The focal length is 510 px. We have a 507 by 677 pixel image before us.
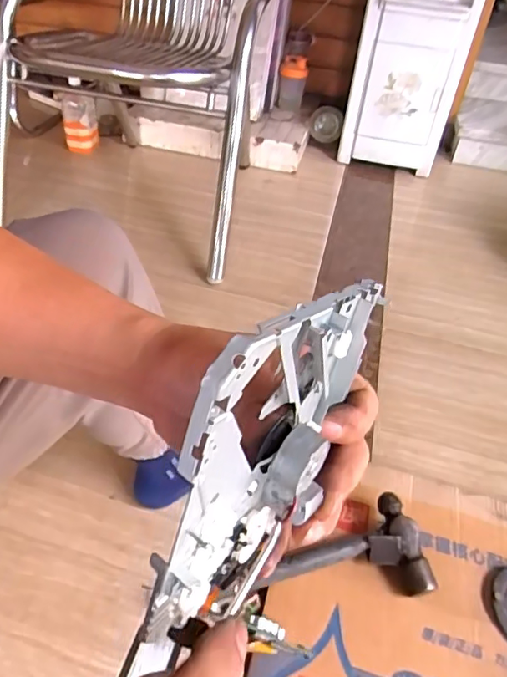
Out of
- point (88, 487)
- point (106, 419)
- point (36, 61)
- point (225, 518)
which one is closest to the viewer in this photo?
point (225, 518)

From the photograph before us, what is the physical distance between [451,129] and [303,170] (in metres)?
0.630

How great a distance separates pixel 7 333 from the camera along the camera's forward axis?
303 mm

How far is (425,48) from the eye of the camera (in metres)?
1.348

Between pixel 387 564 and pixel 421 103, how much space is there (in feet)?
4.206

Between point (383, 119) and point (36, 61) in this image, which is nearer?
point (36, 61)

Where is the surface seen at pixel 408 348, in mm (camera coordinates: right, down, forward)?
(310, 15, 1044)

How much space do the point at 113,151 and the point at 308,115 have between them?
0.648m

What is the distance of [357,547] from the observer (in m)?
0.713

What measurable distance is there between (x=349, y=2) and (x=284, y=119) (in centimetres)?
50.8

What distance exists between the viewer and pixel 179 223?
1.275 meters

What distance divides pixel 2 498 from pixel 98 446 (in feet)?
0.475

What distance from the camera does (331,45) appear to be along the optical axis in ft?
5.485

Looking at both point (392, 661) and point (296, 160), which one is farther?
point (296, 160)

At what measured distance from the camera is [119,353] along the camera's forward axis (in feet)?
0.950

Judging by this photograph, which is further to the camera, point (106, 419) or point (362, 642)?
point (362, 642)

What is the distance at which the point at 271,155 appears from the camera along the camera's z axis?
4.892 feet

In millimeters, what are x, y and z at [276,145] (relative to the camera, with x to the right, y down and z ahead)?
(69, -577, 1470)

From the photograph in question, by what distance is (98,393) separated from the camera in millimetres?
317

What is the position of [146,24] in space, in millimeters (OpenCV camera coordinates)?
(-304, -889, 1345)

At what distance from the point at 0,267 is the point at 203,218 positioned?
3.319ft

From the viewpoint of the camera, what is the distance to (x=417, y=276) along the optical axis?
1.233 metres

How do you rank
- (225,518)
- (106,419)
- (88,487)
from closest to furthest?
(225,518) < (106,419) < (88,487)
